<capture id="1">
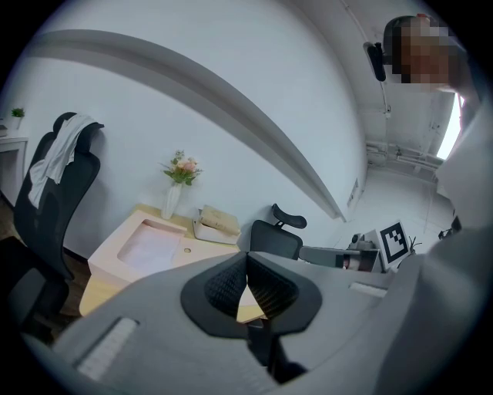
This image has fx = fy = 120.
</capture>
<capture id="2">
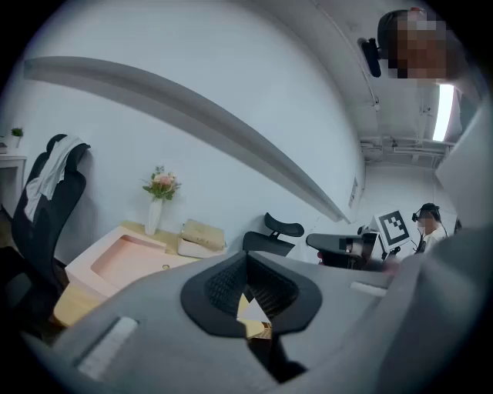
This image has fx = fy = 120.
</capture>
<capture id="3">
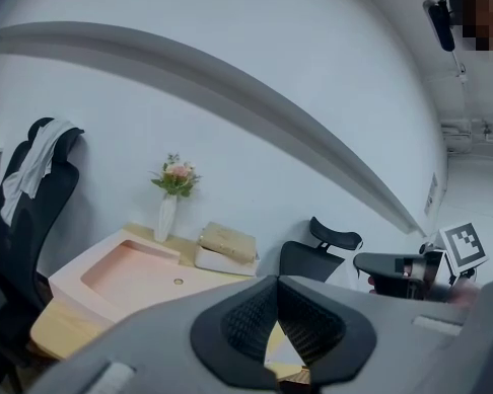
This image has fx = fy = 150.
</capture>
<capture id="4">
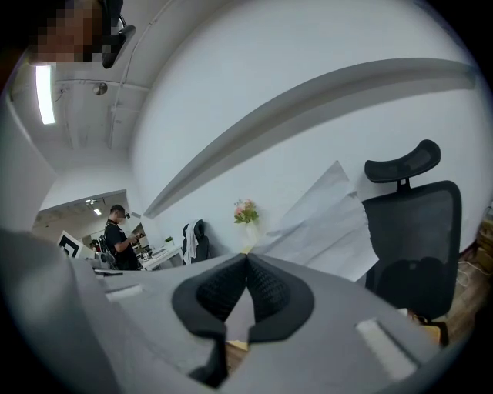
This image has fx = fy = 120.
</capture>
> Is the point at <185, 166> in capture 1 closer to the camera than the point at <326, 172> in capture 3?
Yep
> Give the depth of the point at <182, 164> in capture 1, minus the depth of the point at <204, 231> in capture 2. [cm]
-10.2
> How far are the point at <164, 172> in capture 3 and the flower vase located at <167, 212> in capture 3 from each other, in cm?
16.2
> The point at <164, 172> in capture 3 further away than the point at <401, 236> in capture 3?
Nope
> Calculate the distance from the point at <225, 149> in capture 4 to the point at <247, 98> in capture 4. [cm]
39.1
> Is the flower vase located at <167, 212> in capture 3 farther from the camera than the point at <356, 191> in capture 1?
Nope
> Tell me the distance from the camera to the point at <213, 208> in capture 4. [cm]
100.4
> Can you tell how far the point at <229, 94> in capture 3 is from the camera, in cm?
66.7
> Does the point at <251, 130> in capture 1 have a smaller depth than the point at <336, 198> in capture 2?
Yep
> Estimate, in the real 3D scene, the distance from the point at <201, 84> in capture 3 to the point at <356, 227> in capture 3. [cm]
141.7
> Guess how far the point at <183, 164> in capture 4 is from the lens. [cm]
84.2
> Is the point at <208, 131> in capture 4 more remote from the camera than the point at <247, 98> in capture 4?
Yep
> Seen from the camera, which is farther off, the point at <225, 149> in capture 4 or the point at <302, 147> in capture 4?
point at <225, 149> in capture 4
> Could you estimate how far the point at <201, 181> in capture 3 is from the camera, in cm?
72.2
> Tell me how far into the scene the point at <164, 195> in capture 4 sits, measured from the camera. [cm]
136.9
